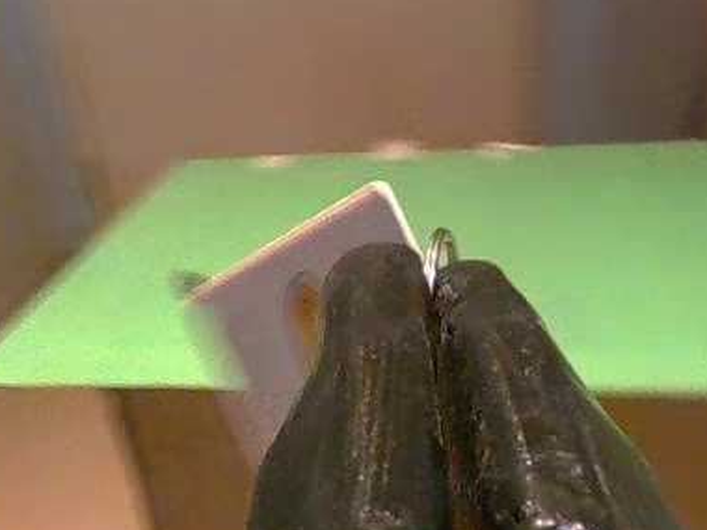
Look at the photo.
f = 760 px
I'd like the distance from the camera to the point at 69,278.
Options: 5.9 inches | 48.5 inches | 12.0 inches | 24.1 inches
24.1 inches
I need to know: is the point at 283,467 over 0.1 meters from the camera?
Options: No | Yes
No
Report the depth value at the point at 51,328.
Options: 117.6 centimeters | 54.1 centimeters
54.1 centimeters
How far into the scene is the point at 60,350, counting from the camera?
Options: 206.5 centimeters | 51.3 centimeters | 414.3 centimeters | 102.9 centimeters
51.3 centimeters
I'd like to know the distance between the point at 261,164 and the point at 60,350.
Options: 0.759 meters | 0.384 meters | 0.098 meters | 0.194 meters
0.384 meters
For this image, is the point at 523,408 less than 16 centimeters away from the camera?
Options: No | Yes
Yes
